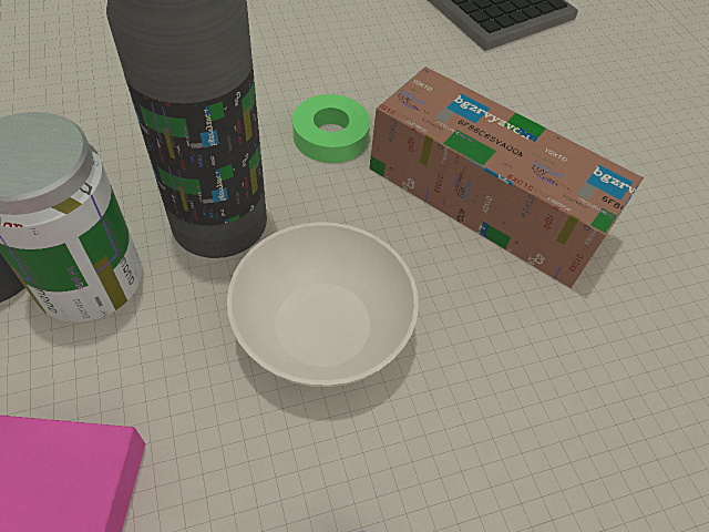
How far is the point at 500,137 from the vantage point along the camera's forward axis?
0.461 meters

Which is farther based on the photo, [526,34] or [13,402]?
[526,34]

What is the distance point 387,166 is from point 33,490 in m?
0.341

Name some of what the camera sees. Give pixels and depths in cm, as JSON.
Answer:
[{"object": "bowl", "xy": [322, 304], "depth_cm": 44.2}, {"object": "jar", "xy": [62, 220], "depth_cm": 34.1}, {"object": "box", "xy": [500, 173], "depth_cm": 43.9}]

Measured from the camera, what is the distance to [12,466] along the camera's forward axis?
33.8cm

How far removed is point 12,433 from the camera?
348 millimetres

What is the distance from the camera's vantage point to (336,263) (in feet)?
1.478

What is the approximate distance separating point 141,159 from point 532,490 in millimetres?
401

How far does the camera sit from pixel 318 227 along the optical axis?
17.25 inches

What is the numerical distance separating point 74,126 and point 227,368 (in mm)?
180

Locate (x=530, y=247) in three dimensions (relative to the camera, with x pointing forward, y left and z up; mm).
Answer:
(466, -135, 14)

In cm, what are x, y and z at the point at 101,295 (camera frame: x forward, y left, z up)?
(40.6, 17.0, -2.0)

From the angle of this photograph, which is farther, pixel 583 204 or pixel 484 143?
pixel 484 143

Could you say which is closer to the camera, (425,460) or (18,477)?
(18,477)

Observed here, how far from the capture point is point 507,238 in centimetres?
47.5

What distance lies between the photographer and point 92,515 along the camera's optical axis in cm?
32.5

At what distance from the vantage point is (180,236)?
45.6 cm

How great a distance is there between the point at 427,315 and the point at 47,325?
270mm
